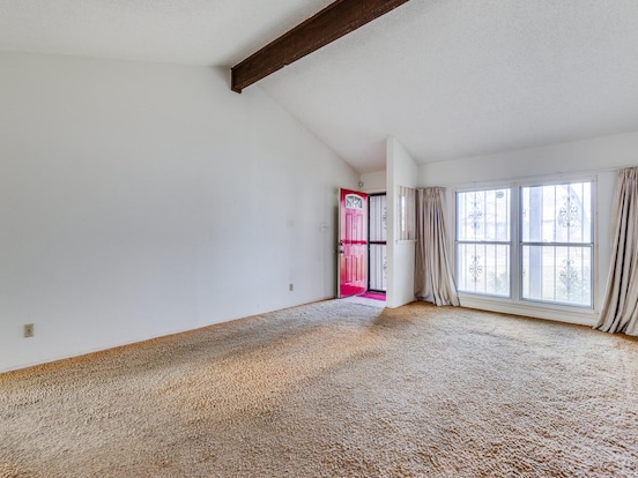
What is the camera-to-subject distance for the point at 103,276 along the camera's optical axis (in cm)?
317

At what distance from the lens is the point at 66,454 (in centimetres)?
171

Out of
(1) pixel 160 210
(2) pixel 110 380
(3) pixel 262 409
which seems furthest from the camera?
(1) pixel 160 210

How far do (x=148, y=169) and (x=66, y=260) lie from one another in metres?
1.18

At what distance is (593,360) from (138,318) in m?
4.40

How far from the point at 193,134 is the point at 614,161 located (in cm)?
499

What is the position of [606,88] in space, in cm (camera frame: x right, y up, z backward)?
(283, 149, -329)

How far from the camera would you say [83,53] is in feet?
9.80

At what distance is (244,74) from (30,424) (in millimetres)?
3818

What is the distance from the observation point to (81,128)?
9.96 ft

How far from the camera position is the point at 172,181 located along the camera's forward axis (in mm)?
3667

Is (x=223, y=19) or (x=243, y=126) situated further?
(x=243, y=126)

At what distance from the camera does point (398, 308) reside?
4.91m

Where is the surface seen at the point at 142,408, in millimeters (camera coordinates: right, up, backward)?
(-1180, -1130, -2174)

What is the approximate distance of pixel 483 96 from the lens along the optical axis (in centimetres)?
372

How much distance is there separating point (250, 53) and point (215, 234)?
2161mm

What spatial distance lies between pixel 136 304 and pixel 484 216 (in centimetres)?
482

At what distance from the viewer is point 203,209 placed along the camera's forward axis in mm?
3939

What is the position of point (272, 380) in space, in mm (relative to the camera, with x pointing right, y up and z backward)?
(-370, -1110, -2574)

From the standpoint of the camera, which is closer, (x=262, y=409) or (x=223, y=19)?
(x=262, y=409)

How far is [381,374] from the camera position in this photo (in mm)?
2679

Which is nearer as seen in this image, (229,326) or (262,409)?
(262,409)

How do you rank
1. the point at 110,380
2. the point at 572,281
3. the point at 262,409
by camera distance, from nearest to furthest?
the point at 262,409, the point at 110,380, the point at 572,281
